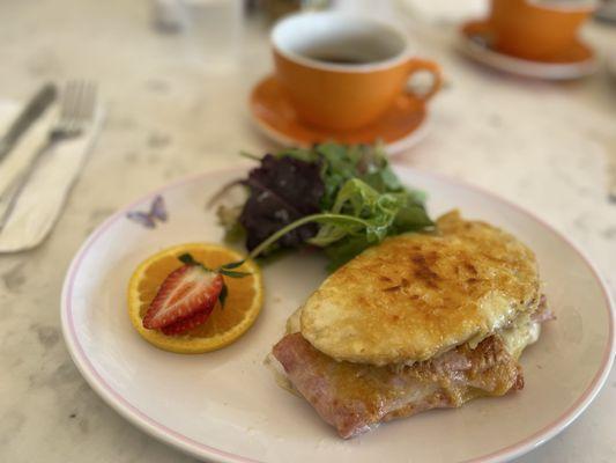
the ham slice at (395, 386) or the salad greens at (325, 203) in front ... the ham slice
the orange slice at (219, 317) camera range ... 46.1 cm
physical length of the orange coffee cup at (343, 67) ... 12.0 cm
length (the croque monsieur sandwich at (416, 325)) ... 13.3 cm
grip width for the croque monsieur sandwich at (416, 325) ... 8.6 cm
the orange slice at (219, 317) span across ... 7.1 cm
